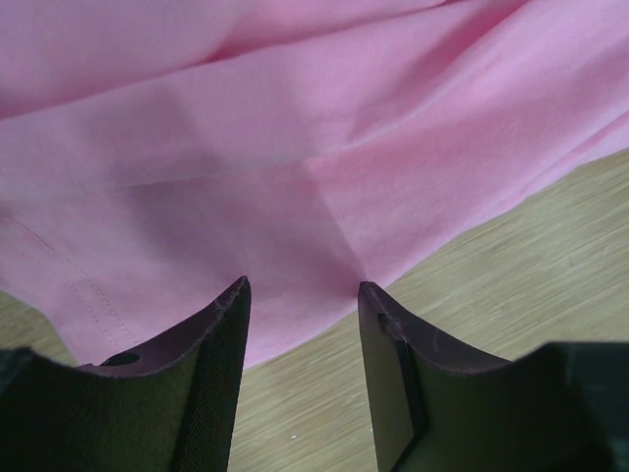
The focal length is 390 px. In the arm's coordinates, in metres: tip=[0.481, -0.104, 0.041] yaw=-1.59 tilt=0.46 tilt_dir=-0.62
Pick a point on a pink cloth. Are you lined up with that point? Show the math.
Pink cloth: at (300, 147)
Spot straight below the gripper: (301, 274)
Offset right in the picture ≈ -0.001 m
Offset up in the picture ≈ 0.053 m
Picture right, in the arm's axes = (cos(yaw), sin(yaw)) = (cos(-1.59), sin(-1.59)) = (-0.019, -1.000)
Picture up, in the arm's axes = (-sin(yaw), cos(yaw)) = (1.000, -0.019)
Move = offset right × picture right + offset up × picture up = -0.001 × (-0.019, -1.000) + 0.053 × (1.000, -0.019) = (0.053, 0.000) m
Target = tip + move = (0.481, -0.104) + (0.053, 0.000) = (0.534, -0.104) m
Length of the move = √(0.053² + 0.000²) = 0.053 m
Lined up (within 0.02 m)? 0.053 ≥ 0.02, so no
